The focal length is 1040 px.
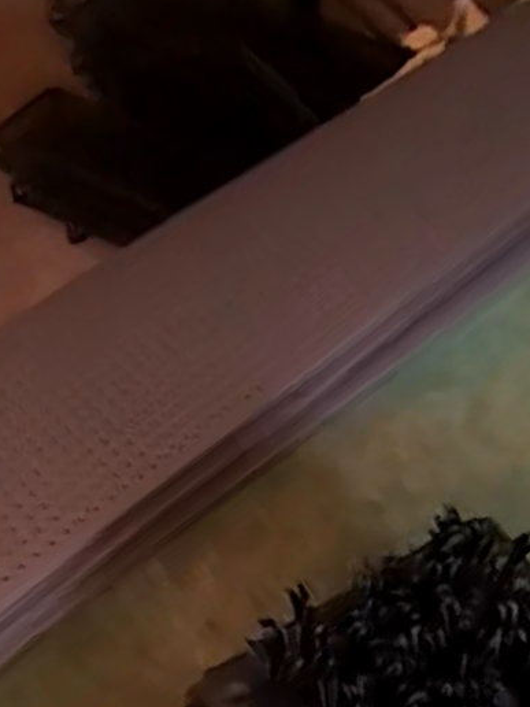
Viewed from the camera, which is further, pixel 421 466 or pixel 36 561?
pixel 421 466

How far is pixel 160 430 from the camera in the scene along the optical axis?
1.701 ft

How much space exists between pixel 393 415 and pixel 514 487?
0.250ft

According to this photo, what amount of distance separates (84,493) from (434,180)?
11.78 inches

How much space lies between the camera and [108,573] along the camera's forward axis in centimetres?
49.4

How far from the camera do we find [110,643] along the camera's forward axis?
18.62 inches

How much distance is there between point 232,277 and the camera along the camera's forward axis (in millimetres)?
593

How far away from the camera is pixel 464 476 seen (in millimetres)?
546

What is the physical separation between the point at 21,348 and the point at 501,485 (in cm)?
25.8

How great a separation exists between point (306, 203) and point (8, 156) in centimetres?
96.3

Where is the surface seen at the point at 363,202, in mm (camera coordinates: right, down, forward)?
(59, -90, 636)

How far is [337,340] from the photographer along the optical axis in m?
0.558

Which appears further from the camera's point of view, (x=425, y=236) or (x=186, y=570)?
(x=425, y=236)

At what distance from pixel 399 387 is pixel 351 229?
0.105 meters

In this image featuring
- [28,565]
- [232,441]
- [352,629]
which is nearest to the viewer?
[352,629]

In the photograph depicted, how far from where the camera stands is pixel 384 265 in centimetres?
61.2

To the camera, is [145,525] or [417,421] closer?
[145,525]

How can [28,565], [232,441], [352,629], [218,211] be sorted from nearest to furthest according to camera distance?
[352,629], [28,565], [232,441], [218,211]

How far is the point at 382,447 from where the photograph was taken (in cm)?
55.4

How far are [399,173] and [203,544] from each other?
0.885ft

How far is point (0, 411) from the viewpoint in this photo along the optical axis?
506mm

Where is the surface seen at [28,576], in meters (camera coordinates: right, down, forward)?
(-0.107, 0.101, 0.463)

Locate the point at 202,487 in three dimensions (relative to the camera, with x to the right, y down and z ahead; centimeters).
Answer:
(-3.2, 6.7, 51.7)
